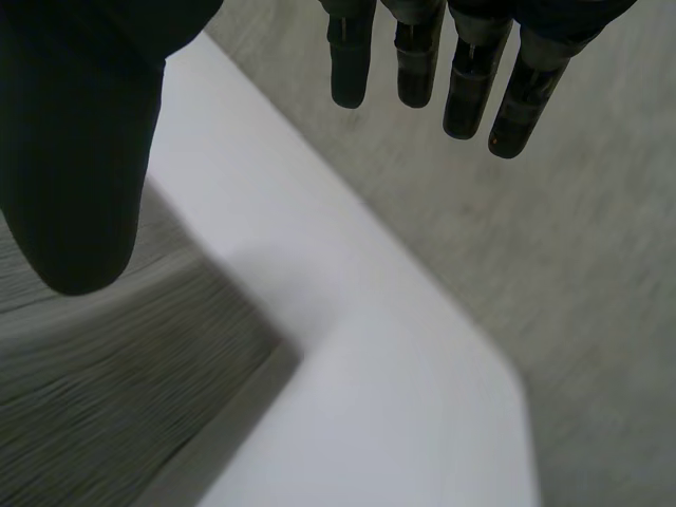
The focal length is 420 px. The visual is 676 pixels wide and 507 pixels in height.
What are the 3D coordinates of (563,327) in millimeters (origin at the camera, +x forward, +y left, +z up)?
(563, -312, -106)

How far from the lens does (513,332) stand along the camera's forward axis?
1.940 ft

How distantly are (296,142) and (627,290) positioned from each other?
0.475m

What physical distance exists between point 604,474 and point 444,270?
0.381 metres

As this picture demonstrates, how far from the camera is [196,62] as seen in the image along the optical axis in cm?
53.4

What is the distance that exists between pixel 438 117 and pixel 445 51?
81mm

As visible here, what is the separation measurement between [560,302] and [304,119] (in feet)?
1.445

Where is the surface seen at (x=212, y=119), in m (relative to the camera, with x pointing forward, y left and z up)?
(0.472, 0.138, 0.148)

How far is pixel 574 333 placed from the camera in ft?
1.837

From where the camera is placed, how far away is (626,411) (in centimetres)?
56.4

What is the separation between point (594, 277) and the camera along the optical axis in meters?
0.528

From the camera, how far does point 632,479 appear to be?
0.589 meters

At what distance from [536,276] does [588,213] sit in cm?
10.2

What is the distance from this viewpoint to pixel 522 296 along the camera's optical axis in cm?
57.3

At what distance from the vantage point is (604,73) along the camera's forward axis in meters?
0.472

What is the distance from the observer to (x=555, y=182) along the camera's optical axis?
518 millimetres

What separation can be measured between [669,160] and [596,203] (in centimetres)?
8.4

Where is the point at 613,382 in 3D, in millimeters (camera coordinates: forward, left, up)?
(560, -379, -181)
